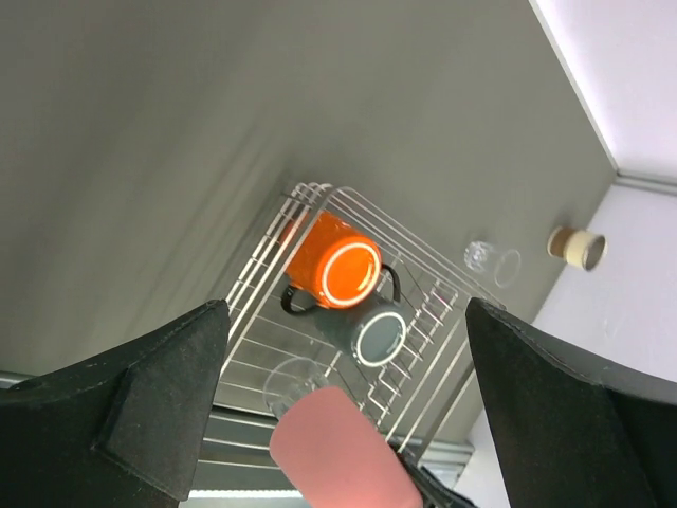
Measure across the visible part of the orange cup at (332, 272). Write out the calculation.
Actual span ≈ 8.2 cm
Endpoints: (315, 298), (359, 232)
Span in the image = √((359 − 315)² + (298 − 232)²) = 79 px
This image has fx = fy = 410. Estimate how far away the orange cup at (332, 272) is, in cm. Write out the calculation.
Depth = focal length × actual span ÷ span in the image = 410 × 8.2 ÷ 79 = 42.6 cm
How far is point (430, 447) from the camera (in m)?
0.857
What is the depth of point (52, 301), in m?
0.385
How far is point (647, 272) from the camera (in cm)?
87.0
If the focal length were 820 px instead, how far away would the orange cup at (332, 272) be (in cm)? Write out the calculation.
Depth = focal length × actual span ÷ span in the image = 820 × 8.2 ÷ 79 = 85.1 cm
